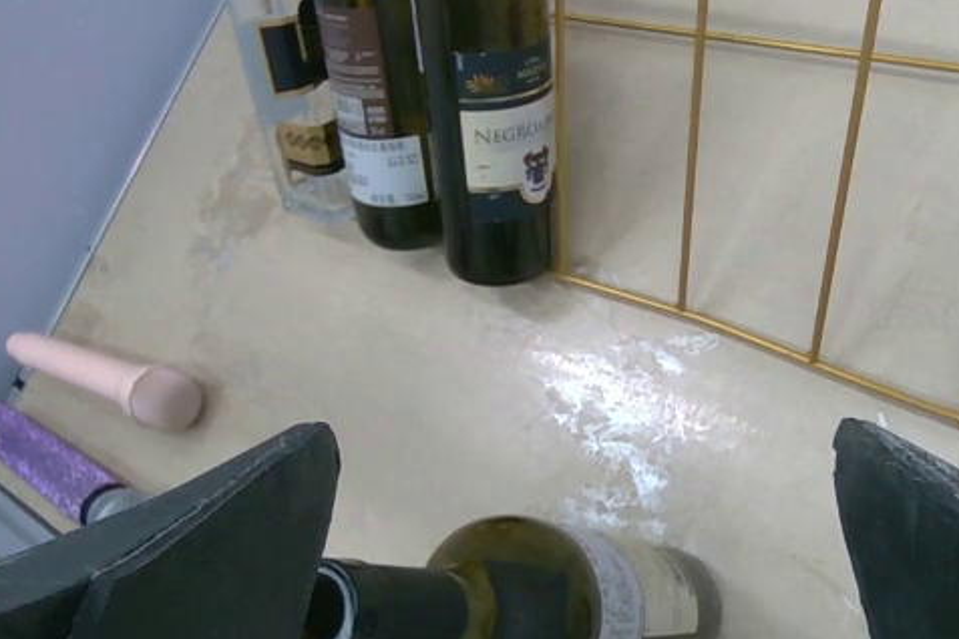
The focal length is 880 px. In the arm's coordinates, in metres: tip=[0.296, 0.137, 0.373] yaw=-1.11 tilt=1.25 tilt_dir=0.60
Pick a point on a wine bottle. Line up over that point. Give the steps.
Wine bottle: pixel (549, 611)
Going straight down, the gripper lands at: (858, 636)
Error right in the picture: about -0.081 m
Error up in the picture: about -0.002 m
Picture right, in the arm's axes = (cos(yaw), sin(yaw)) = (cos(-1.11), sin(-1.11)) = (0.445, -0.896)
Picture up, in the arm's axes = (-sin(yaw), cos(yaw)) = (0.896, 0.445)
Move = error right * picture right + error up * picture up = -0.081 * (0.445, -0.896) + (-0.002) * (0.896, 0.445) = (-0.038, 0.072) m
Target = tip + move = (0.296, 0.137) + (-0.038, 0.072) = (0.258, 0.209) m
Length of the move = sqrt((-0.038)^2 + 0.072^2) = 0.081 m
Lined up already (within 0.02 m)? 0.081 >= 0.02, so no
